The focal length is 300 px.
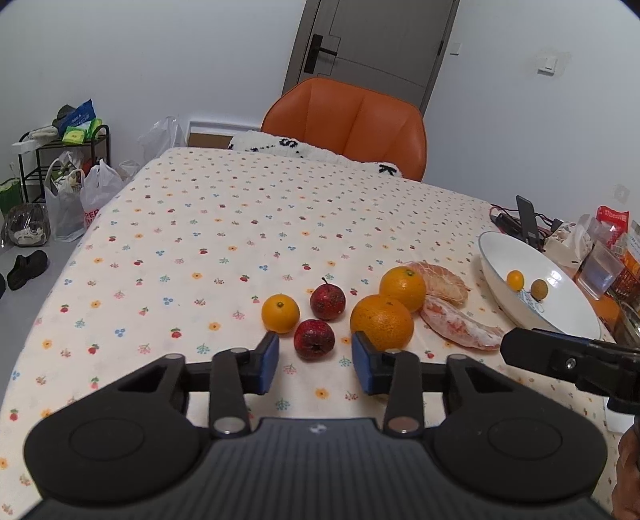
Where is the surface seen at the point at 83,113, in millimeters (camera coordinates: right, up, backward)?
(-1321, 871, -1111)

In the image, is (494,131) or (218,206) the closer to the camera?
(218,206)

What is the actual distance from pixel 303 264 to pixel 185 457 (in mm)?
218

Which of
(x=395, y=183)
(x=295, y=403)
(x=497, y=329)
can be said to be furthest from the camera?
(x=395, y=183)

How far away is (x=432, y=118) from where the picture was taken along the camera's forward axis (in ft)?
5.140

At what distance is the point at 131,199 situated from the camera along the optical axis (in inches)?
10.86

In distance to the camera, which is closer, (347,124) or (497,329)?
(497,329)

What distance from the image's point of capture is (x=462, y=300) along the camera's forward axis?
0.838ft

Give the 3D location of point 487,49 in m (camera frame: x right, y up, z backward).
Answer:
(0.884, 1.140, -1.047)

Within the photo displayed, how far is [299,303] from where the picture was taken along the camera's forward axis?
22.0 cm

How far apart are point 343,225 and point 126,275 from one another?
0.764 ft

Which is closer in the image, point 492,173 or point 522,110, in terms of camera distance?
point 522,110

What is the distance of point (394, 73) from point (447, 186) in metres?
0.760

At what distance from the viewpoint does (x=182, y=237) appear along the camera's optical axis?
24.7cm

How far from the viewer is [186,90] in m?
1.308

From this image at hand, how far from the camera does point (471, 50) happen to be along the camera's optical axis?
116.2 centimetres

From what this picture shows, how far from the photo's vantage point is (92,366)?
0.426 ft

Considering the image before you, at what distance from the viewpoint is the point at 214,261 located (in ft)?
0.761

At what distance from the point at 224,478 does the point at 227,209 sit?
29.1cm

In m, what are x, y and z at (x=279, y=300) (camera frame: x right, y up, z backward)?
(-0.024, -0.021, -0.185)

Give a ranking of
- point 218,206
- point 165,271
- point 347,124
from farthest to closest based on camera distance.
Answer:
point 347,124 > point 218,206 > point 165,271

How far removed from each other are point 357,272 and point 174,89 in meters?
1.634

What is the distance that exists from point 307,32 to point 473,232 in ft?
4.847
